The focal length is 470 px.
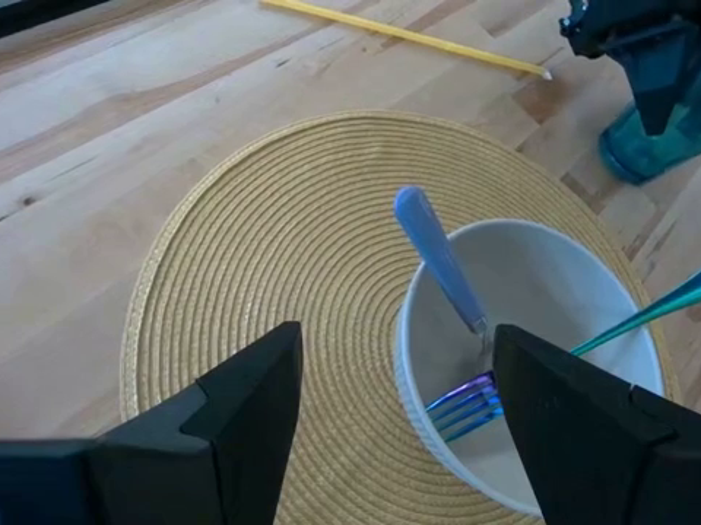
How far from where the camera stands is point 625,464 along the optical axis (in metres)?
0.062

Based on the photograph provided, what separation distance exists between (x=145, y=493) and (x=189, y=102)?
0.369 metres

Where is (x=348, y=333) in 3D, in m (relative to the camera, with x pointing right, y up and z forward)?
(-0.001, -0.048, 0.322)

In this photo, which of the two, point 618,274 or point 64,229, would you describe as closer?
point 64,229

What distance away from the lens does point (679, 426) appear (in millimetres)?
62

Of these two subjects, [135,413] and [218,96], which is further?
[218,96]

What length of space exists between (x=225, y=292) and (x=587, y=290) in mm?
239

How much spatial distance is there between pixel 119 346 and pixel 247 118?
7.63 inches

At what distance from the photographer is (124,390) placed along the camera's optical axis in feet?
0.898

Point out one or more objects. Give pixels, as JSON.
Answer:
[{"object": "fork", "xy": [676, 296]}, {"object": "purple handle", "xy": [437, 273]}]

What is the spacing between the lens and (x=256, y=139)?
366 mm

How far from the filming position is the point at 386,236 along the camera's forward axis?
360 mm

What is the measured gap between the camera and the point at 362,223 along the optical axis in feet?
1.180

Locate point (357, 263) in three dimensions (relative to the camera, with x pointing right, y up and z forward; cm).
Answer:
(0.5, -0.1, 34.5)

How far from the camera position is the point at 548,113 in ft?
1.553

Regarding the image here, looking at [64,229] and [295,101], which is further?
[295,101]

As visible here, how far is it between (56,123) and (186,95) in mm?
91

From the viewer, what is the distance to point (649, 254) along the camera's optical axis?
0.429 m
